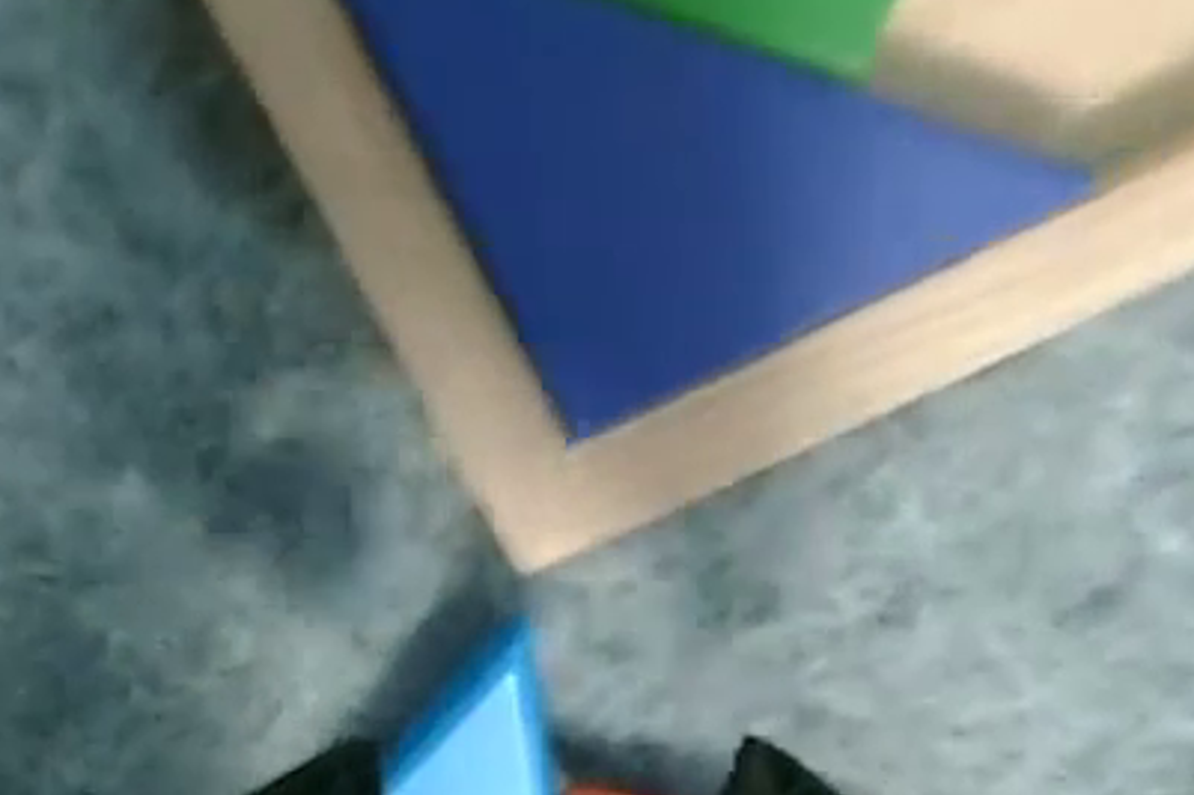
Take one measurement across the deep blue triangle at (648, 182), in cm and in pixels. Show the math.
Real size ~ 3.3 cm
Endpoints: (564, 419), (702, 35)
Apparent size = sqrt((702 - 564)**2 + (419 - 35)**2) = 408 px
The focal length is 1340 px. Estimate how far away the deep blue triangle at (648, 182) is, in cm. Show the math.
Distance = focal length * real size / apparent size = 1340 * 3.3 / 408 = 10.8 cm
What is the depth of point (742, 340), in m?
0.115
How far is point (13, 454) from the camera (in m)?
0.128
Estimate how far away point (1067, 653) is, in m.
0.135
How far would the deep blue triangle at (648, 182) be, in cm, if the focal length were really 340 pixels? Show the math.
Distance = focal length * real size / apparent size = 340 * 3.3 / 408 = 2.8 cm
